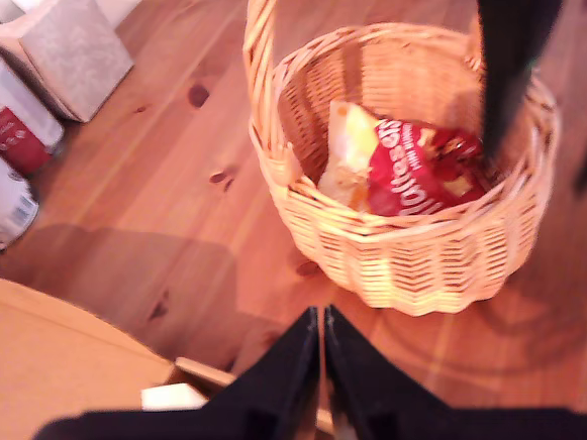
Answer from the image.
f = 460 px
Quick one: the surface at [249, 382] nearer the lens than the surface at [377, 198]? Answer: yes
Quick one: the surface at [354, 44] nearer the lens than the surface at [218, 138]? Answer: yes
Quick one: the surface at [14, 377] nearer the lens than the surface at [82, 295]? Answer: yes
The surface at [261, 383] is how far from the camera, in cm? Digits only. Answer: 8.8
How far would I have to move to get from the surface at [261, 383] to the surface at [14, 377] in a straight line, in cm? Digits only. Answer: 33.2
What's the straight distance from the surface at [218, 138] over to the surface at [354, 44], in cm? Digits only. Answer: 19.8
